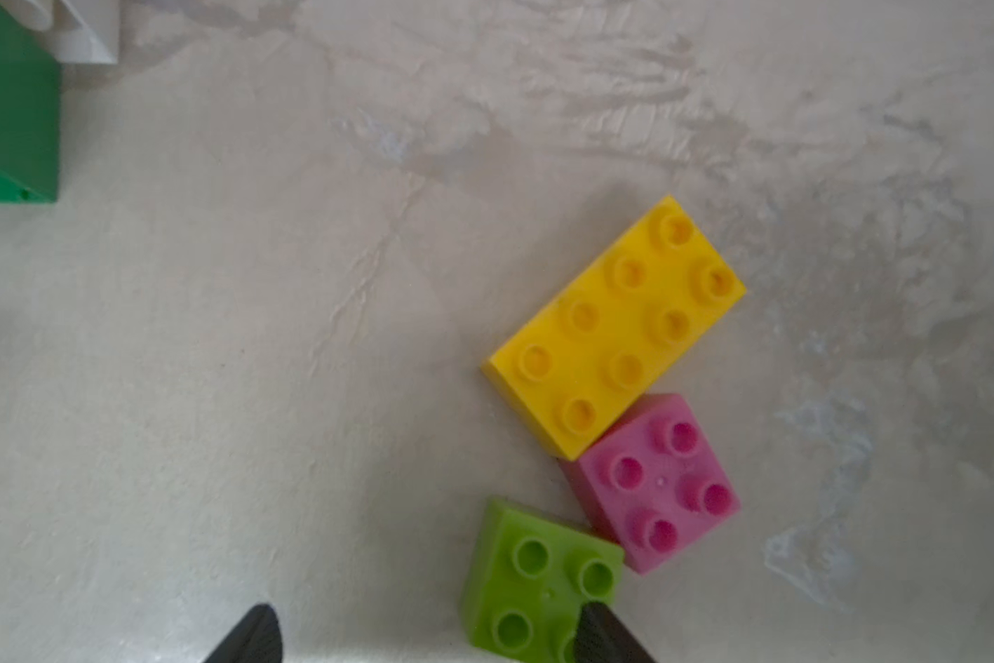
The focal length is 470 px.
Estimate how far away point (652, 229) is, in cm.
12.6
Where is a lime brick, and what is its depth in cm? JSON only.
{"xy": [545, 567], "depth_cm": 11.5}
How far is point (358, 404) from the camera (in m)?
0.136
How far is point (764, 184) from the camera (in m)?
0.150
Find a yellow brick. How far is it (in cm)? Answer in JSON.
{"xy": [601, 342], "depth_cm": 12.5}
